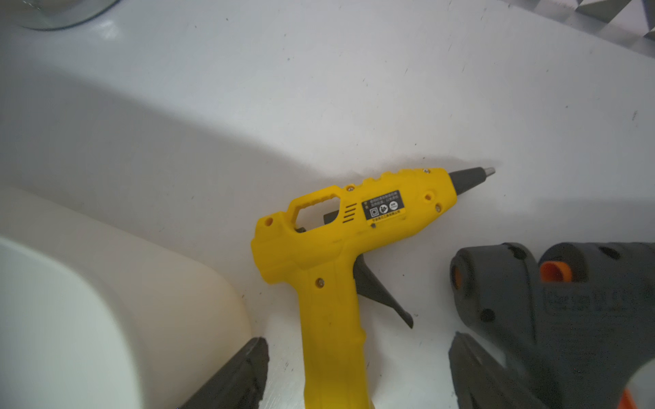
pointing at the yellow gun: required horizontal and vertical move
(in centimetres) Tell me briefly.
You'd go 2.2 cm to the right and 3.7 cm up.

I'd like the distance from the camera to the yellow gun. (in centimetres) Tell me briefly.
It's about 11.3 cm away.

